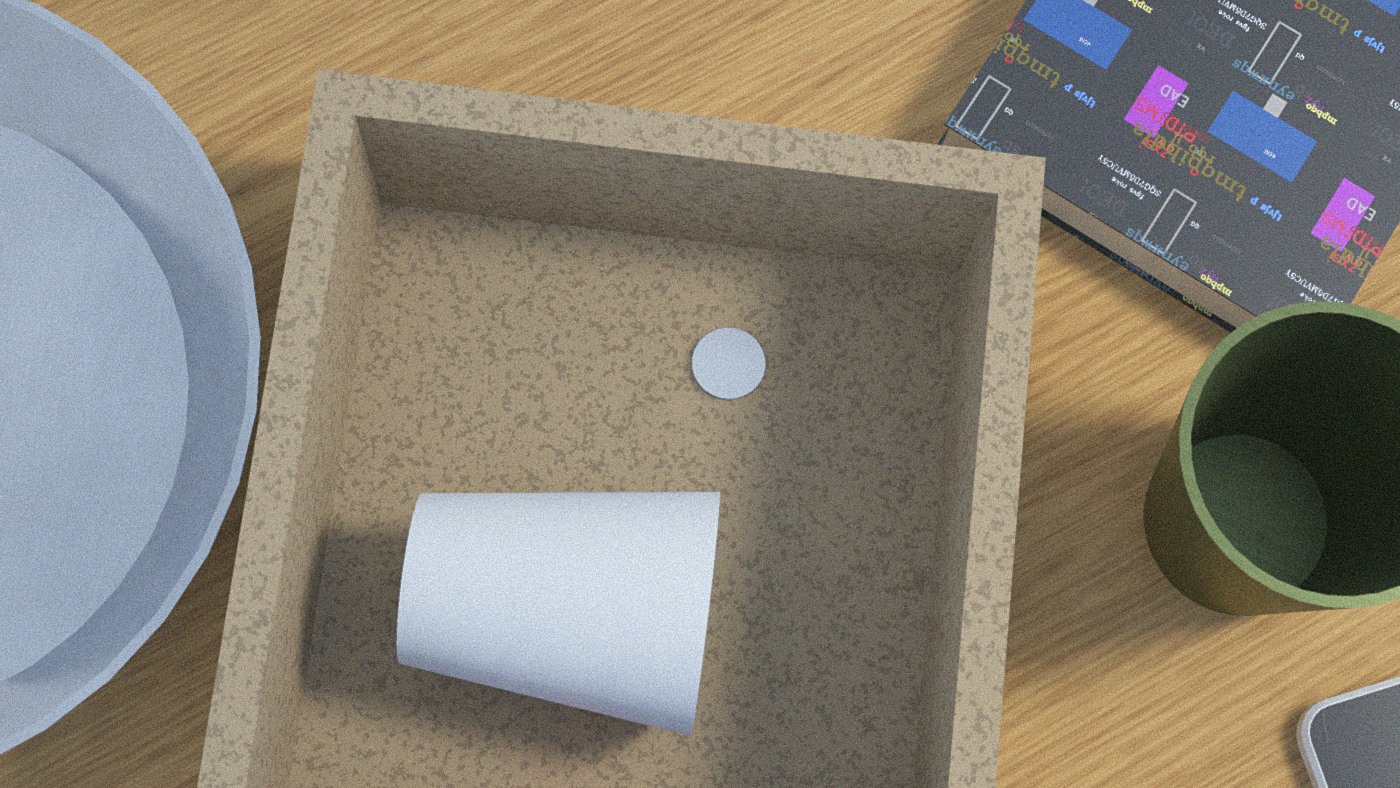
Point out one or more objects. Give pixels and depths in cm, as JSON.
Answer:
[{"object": "cup", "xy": [1286, 467], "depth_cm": 67.0}]

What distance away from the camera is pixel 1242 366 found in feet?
2.015

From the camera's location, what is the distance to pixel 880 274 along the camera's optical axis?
26.80 inches

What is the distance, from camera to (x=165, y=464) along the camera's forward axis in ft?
2.153

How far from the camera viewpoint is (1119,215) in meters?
0.668

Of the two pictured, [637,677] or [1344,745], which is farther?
[1344,745]

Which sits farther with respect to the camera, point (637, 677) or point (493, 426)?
point (493, 426)

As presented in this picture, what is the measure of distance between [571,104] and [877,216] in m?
0.094

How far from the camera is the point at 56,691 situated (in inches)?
23.95

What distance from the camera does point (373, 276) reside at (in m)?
0.674

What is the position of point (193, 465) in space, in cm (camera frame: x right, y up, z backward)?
(-14.5, -2.0, -64.4)

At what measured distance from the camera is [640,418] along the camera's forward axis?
2.187 ft

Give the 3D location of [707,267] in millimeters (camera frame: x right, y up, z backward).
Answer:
(2, 38, -679)

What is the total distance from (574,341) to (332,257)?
0.313 feet

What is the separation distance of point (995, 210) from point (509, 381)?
0.154 metres

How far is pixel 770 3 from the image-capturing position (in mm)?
704

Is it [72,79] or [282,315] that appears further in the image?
[72,79]

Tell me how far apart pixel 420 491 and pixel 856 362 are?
0.135m
